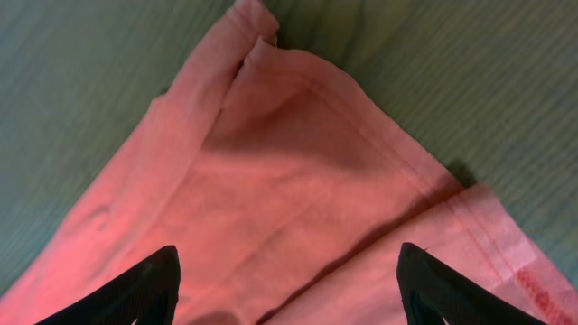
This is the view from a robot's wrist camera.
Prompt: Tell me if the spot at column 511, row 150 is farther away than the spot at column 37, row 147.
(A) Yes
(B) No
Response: (B) No

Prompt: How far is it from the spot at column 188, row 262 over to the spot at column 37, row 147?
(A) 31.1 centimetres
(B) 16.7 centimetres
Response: (B) 16.7 centimetres

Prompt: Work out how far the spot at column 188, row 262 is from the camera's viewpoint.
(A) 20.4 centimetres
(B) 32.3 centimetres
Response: (A) 20.4 centimetres

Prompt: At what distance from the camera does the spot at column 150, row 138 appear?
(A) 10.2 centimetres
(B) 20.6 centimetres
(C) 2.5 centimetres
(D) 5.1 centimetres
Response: (B) 20.6 centimetres

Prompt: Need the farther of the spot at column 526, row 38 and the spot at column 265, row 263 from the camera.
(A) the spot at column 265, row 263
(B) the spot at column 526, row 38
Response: (A) the spot at column 265, row 263

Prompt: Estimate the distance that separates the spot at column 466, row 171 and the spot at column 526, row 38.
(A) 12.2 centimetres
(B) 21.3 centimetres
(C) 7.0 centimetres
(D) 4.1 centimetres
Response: (C) 7.0 centimetres

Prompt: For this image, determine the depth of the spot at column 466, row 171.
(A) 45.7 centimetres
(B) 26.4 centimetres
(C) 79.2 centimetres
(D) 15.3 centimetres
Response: (D) 15.3 centimetres

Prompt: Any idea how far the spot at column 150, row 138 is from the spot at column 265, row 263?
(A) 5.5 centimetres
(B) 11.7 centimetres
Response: (B) 11.7 centimetres

